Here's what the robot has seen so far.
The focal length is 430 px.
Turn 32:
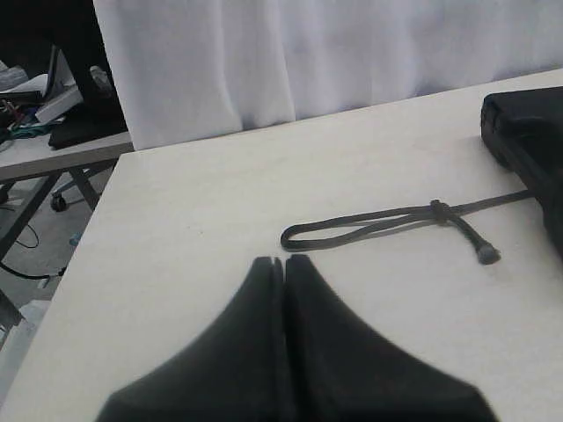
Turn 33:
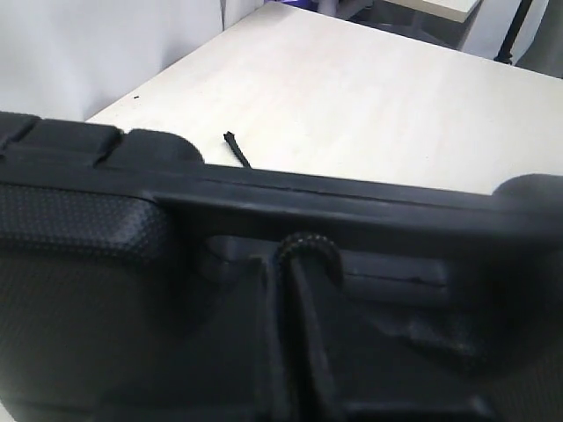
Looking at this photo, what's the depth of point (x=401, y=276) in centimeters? 14.7 centimetres
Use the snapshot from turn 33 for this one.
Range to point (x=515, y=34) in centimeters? 87.1 centimetres
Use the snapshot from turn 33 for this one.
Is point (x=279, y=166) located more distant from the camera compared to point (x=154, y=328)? yes
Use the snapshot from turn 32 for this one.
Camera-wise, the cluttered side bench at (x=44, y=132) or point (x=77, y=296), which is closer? point (x=77, y=296)
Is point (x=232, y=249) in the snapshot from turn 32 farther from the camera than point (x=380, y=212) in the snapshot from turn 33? yes
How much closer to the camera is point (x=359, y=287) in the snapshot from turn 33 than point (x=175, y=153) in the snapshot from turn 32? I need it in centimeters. 50.9 centimetres
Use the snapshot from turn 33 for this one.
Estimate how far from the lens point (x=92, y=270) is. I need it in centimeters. 11.0 centimetres
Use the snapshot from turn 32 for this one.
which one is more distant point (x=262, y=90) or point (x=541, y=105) point (x=262, y=90)
